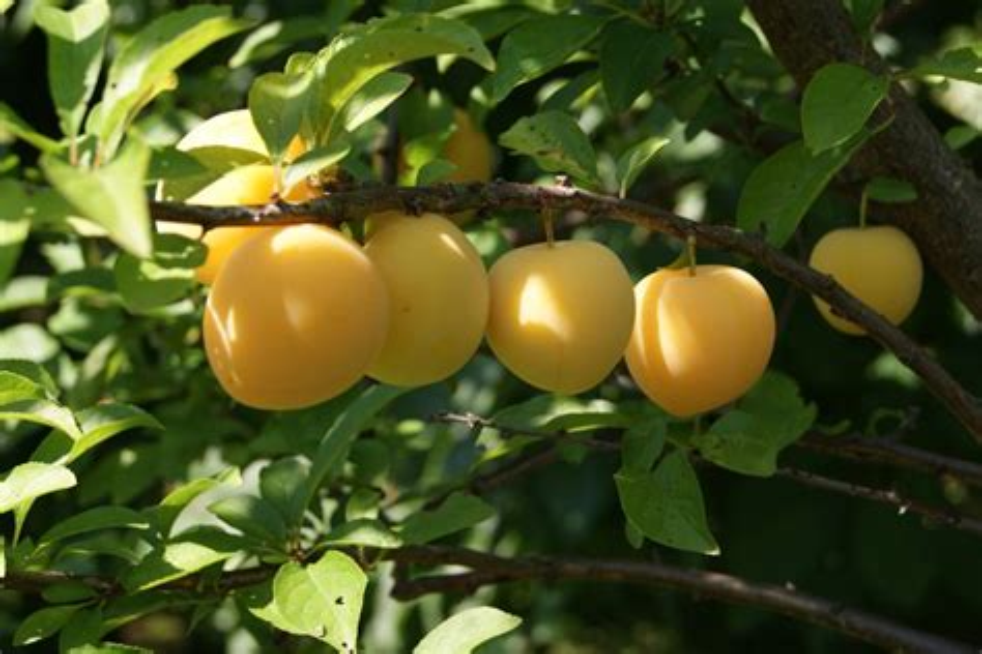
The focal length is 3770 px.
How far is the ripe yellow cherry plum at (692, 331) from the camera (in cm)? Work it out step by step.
Opposite edges: (698, 264), (698, 414)
Physical size ≈ 3.2 cm
Size in pixels = 414 - 264 = 150 px
Depth = focal length * physical size / size in pixels = 3770 * 3.2 / 150 = 80.4 cm
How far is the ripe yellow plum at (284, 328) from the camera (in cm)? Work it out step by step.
Opposite edges: (203, 316), (389, 316)
Physical size ≈ 3.6 cm
Size in pixels = 389 - 203 = 186 px
Depth = focal length * physical size / size in pixels = 3770 * 3.6 / 186 = 73.0 cm
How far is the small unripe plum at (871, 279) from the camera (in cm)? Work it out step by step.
Opposite edges: (809, 264), (923, 264)
Physical size ≈ 2.7 cm
Size in pixels = 923 - 809 = 114 px
Depth = focal length * physical size / size in pixels = 3770 * 2.7 / 114 = 89.3 cm
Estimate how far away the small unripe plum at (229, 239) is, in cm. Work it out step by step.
Opposite edges: (197, 279), (309, 183)
Physical size ≈ 3.0 cm
Size in pixels = sqrt((309 - 197)^2 + (279 - 183)^2) = 148 px
Depth = focal length * physical size / size in pixels = 3770 * 3.0 / 148 = 76.4 cm
